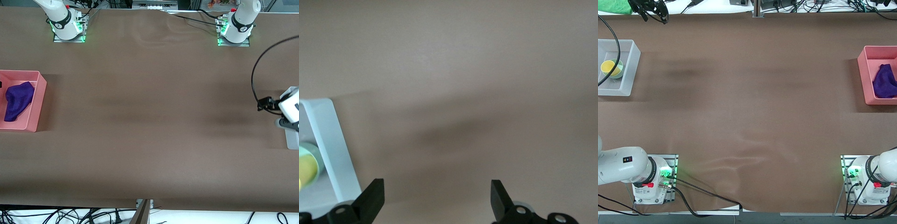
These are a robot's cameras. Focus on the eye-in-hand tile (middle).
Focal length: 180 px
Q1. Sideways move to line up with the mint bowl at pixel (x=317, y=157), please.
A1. left: 0.326 m

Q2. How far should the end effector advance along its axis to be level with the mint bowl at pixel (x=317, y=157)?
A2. 0.284 m

